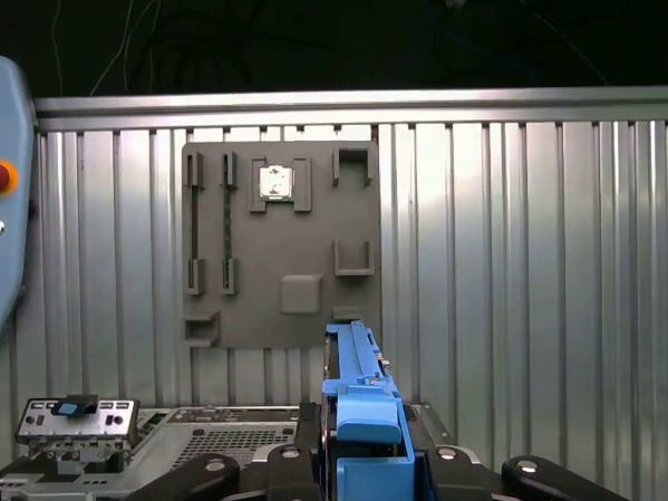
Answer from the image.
**Estimate depth: the surface at (x=629, y=276). Answer in millimetres. Digits only.**
479

**Compared with the surface at (x=209, y=228), is the surface at (x=460, y=25) closer to the camera? (yes/no)**
no

**i need the depth for the surface at (x=437, y=244)
Answer in millimetres. Digits only.**
477

**Does the surface at (x=491, y=71) sit beyond the 3000 millimeters mark from the camera? (yes/no)**
no

**Estimate the camera's range to the surface at (x=17, y=104). Answer in millimetres. Digits only.**
438

**Depth reading at the surface at (x=206, y=144) in millimetres? Digits only.**
465

**I'd like to know the distance between the surface at (x=437, y=244) and the surface at (x=17, y=104). Answer in millimetres. Digits only.**
456

